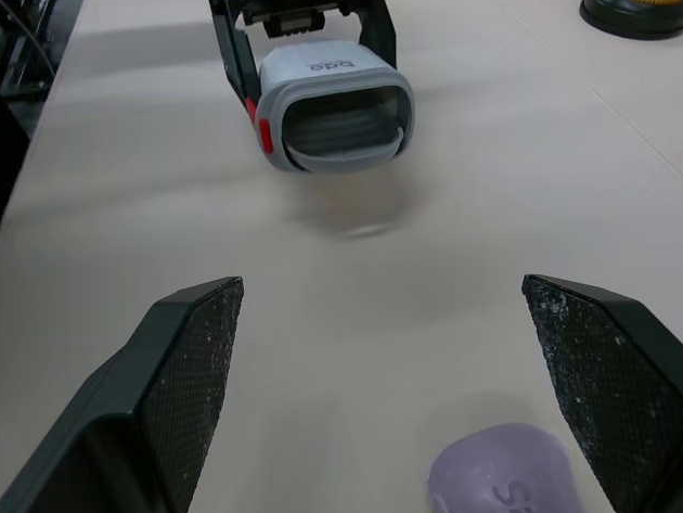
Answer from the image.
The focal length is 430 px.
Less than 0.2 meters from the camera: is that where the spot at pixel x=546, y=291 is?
yes
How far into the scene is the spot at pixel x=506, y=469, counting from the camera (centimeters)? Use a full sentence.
The spot at pixel x=506, y=469 has a depth from the camera of 12.1 centimeters.
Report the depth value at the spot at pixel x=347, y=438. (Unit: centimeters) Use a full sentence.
The range from the camera to the spot at pixel x=347, y=438 is 13.7 centimeters.
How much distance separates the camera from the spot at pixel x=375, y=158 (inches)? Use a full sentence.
The spot at pixel x=375, y=158 is at a depth of 7.2 inches.
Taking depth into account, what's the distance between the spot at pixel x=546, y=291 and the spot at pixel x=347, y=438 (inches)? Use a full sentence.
The straight-line distance between the spot at pixel x=546, y=291 and the spot at pixel x=347, y=438 is 3.2 inches.
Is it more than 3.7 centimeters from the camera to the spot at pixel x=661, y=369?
yes
